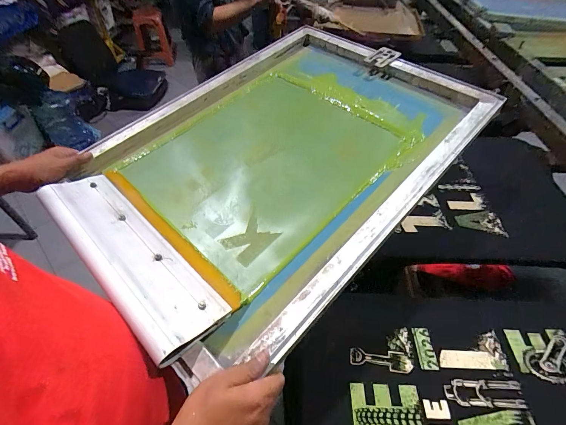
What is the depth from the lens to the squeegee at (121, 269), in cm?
42.7
